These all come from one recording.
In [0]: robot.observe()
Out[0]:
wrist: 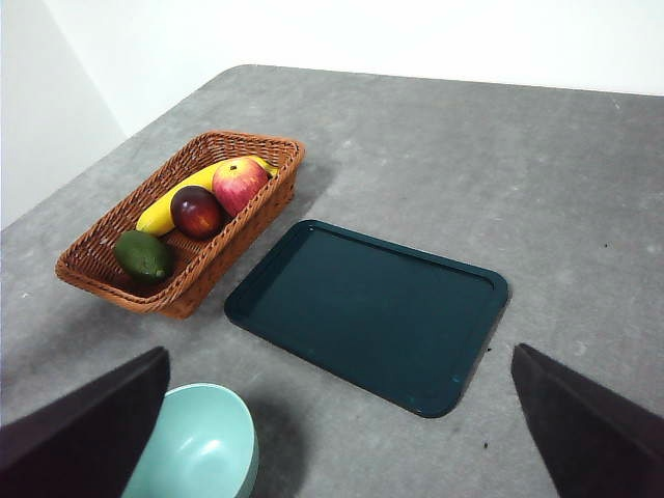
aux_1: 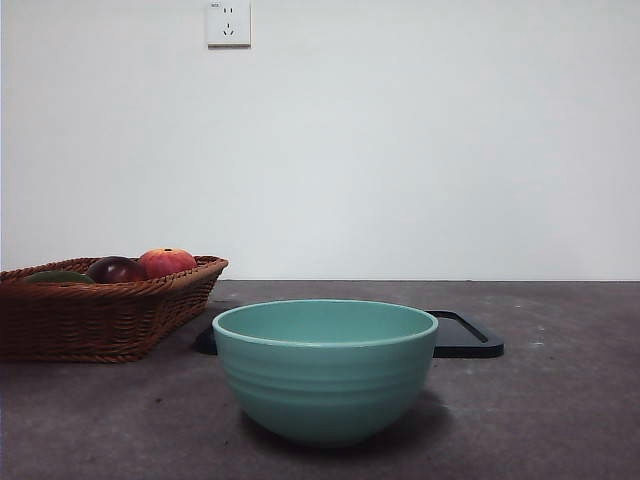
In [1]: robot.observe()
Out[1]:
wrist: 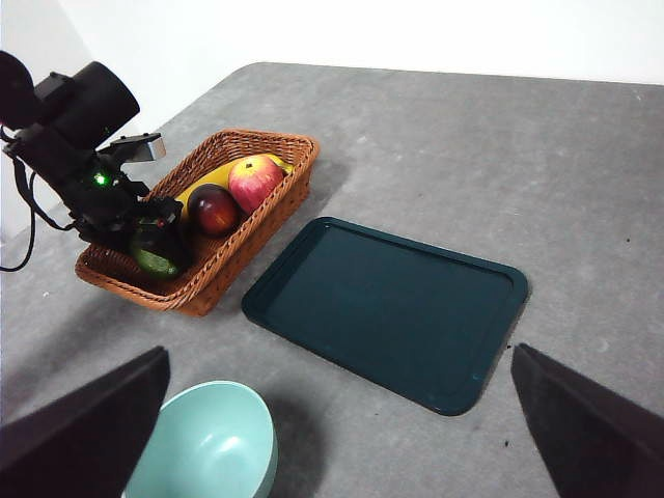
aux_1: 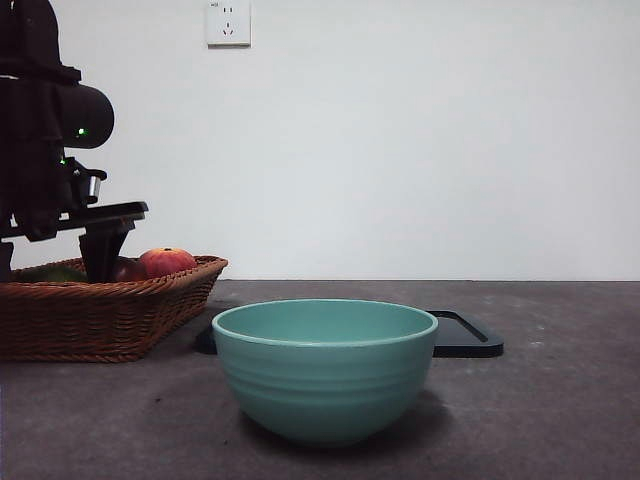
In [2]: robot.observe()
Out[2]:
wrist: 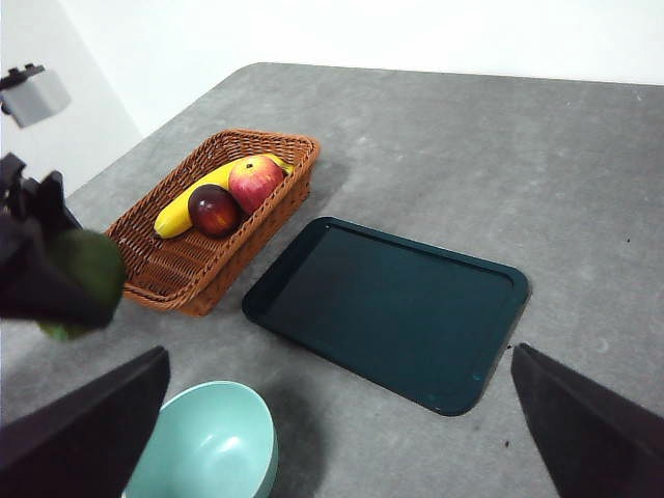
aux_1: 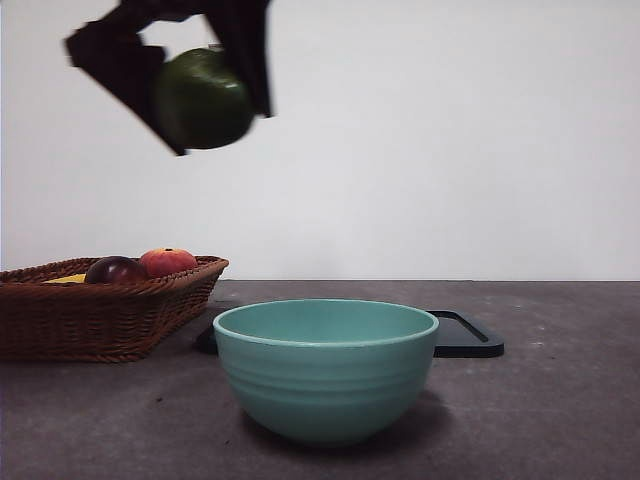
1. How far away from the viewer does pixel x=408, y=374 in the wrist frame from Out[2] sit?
41.4 centimeters
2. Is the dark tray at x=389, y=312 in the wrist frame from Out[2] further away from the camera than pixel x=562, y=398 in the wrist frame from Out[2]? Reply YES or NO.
YES
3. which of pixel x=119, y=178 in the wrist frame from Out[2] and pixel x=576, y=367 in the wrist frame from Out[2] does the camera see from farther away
pixel x=119, y=178 in the wrist frame from Out[2]
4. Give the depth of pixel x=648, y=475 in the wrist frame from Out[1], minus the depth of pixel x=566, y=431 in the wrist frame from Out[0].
-2.2 centimeters
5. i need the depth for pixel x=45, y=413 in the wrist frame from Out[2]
8.7 centimeters
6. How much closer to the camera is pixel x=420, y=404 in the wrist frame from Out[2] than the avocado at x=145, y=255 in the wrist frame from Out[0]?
15.2 centimeters
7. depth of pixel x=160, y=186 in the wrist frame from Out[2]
63.8 centimeters
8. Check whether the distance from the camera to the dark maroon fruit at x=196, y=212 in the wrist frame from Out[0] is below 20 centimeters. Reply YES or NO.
NO
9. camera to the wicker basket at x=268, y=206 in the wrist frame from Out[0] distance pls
58.6 centimeters
